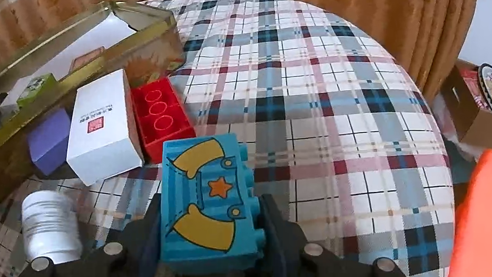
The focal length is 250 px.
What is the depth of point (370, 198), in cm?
11.1
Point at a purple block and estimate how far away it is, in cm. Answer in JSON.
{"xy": [49, 140], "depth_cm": 14.9}
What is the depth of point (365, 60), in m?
0.184
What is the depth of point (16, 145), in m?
0.157
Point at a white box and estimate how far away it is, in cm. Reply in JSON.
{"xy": [104, 149], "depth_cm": 12.6}
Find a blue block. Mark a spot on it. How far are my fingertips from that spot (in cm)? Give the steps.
Where the fingertips would meet: at (213, 204), depth ≈ 12.9 cm
Blue block: at (209, 205), depth ≈ 10.3 cm
Forward = object depth − fingertip depth = 10.3 − 12.9 = -2.6 cm
Right of the fingertips ≈ -0.2 cm
Down from the fingertips ≈ -0.7 cm
Straight-line distance = √(forward² + right² + down²) = √((-2.6)² + (-0.2)² + (-0.7)²) = 2.7 cm
